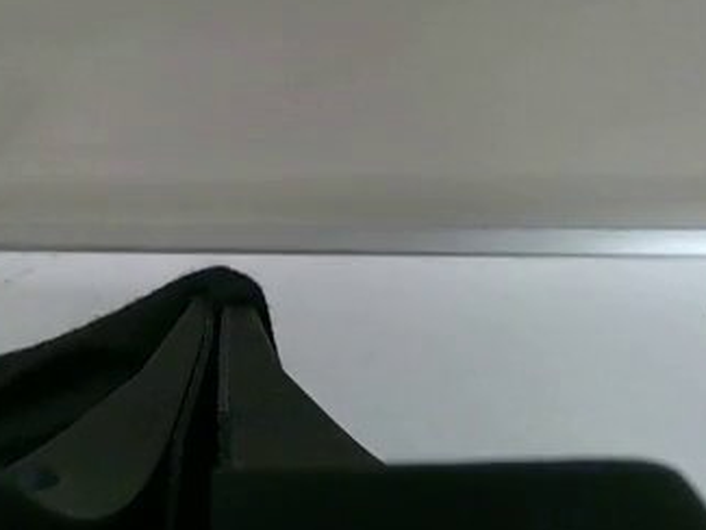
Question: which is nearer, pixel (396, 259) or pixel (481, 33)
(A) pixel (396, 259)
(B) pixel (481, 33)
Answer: (B) pixel (481, 33)

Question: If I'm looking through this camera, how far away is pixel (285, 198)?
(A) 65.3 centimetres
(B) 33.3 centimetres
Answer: (A) 65.3 centimetres

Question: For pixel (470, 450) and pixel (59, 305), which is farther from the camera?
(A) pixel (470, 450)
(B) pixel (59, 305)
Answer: (B) pixel (59, 305)

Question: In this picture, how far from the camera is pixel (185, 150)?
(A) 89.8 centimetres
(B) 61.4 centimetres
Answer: (B) 61.4 centimetres

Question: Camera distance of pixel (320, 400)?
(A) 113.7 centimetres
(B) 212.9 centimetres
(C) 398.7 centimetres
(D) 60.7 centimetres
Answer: (D) 60.7 centimetres

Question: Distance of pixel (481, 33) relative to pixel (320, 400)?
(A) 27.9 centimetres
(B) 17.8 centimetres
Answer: (A) 27.9 centimetres

